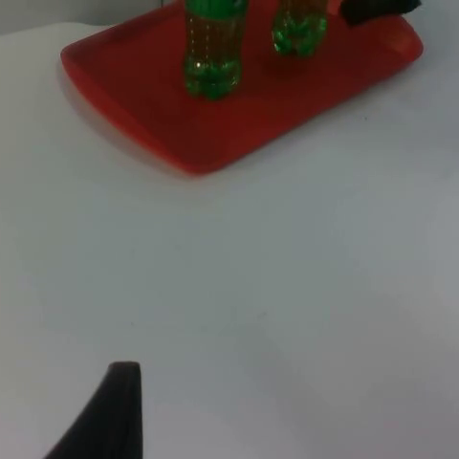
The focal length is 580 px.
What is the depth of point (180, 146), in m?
0.58
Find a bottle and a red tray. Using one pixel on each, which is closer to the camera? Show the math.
Bottle: at (214, 21), depth ≈ 56.2 cm
Red tray: at (125, 67), depth ≈ 67.2 cm
Comparison: 56.2 < 67.2
Answer: bottle
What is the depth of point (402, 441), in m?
0.40
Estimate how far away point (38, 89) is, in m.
0.65
